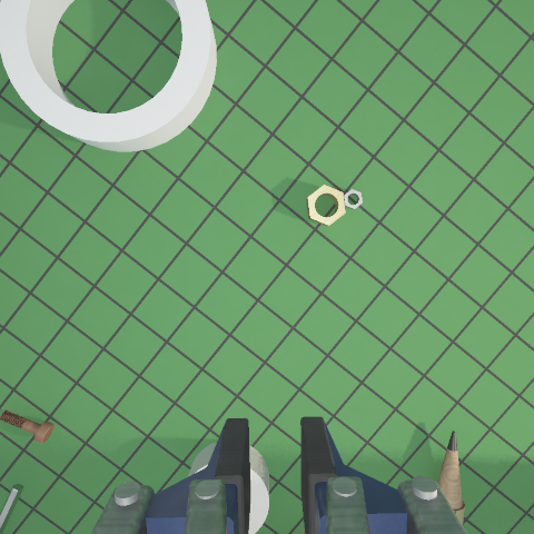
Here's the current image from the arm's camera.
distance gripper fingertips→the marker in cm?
Around 17.3 centimetres
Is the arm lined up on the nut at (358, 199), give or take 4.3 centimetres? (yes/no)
No
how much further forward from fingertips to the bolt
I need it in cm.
Around 11.5 centimetres
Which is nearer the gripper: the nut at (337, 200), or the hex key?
The nut
